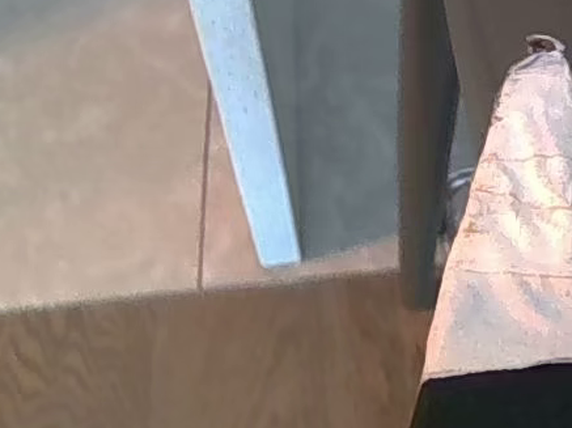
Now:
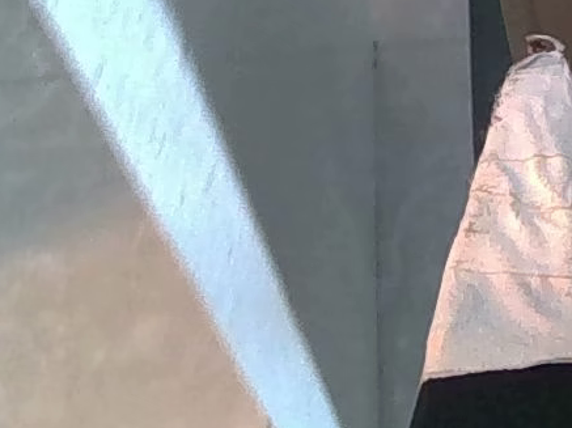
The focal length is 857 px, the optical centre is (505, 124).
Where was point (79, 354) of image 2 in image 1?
[30, 134]
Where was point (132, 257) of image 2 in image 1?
[75, 61]
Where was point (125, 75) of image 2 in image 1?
out of view
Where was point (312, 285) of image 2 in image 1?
[260, 8]
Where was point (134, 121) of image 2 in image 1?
out of view
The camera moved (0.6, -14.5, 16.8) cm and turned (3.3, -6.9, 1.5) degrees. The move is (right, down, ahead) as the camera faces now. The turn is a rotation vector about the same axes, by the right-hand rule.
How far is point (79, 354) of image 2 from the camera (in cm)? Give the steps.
Match in image 1: (30, 134)
Lens distortion: too large to triangulate
Estimated depth ≈ 82.0 cm
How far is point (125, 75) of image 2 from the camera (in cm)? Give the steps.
Match in image 1: out of view, so can't triangulate
Estimated depth ≈ 30.5 cm
